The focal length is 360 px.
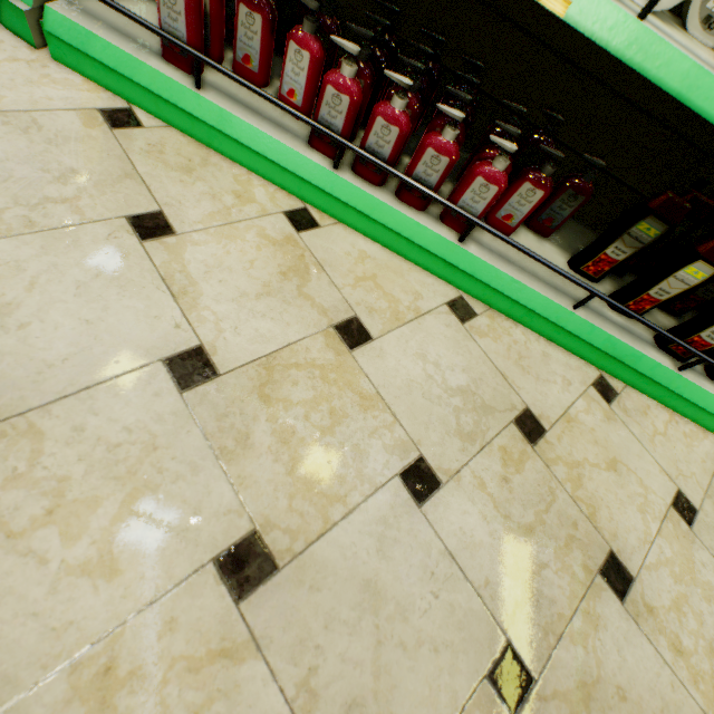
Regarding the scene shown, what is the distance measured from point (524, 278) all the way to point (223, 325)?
0.97 meters

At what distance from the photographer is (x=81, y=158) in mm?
998

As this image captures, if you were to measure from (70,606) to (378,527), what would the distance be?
22.7 inches

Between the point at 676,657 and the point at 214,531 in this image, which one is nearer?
the point at 214,531

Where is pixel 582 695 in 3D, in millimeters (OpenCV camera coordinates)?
(513, 769, 811)

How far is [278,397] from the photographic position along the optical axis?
0.88 meters

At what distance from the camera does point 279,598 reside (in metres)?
0.70

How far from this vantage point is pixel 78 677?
563 millimetres

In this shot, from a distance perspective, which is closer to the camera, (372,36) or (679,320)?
(372,36)

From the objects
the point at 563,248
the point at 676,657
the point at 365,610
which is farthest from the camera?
the point at 563,248

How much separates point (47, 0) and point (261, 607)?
70.0 inches

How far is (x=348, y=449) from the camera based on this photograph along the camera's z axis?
0.88 metres

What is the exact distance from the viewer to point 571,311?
1216mm

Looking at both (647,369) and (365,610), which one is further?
(647,369)

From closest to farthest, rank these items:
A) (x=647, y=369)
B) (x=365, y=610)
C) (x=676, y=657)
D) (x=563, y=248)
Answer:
(x=365, y=610)
(x=676, y=657)
(x=647, y=369)
(x=563, y=248)

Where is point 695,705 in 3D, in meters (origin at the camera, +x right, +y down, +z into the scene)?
(0.85, 0.87, 0.89)

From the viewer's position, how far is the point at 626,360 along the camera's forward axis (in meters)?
1.27

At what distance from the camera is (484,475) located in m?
0.98

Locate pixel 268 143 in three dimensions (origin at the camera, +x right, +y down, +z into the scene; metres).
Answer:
(-0.27, -0.66, 1.10)

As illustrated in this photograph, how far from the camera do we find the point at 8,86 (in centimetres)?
102

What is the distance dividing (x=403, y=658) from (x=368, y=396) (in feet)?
1.85

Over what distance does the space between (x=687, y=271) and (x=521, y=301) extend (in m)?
0.49

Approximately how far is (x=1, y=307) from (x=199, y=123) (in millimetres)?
777
